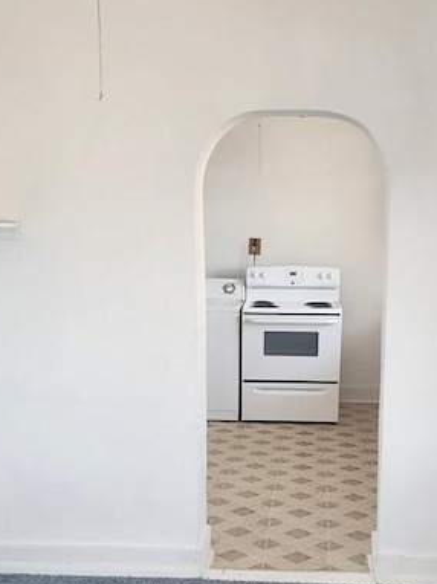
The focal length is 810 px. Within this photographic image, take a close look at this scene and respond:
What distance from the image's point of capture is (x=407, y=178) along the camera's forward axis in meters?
3.09

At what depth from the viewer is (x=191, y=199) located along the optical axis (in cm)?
319

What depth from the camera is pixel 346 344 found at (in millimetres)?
6100

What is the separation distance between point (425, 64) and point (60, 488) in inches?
85.6

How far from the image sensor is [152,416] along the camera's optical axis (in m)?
3.28

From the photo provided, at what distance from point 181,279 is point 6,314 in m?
0.72

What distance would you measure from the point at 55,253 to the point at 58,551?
1240 mm

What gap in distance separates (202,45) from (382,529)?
2.00 m

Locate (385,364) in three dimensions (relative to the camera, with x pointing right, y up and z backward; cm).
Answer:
(66, -29, -316)

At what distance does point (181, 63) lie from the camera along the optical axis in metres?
3.15

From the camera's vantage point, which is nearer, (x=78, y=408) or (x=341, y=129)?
(x=78, y=408)

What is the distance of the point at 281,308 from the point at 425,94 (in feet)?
9.15

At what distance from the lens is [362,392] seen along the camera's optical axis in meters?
6.14

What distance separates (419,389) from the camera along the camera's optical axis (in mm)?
3144

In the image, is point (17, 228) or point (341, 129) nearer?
point (17, 228)

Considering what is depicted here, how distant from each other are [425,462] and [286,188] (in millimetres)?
3250

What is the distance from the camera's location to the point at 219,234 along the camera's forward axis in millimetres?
6183

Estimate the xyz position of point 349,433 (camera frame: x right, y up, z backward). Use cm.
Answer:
(89, -96, -541)

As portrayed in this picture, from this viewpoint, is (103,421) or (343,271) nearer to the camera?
(103,421)

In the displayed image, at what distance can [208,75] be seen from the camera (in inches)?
124

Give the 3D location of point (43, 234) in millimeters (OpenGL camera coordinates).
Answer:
(-679, 212, -3254)
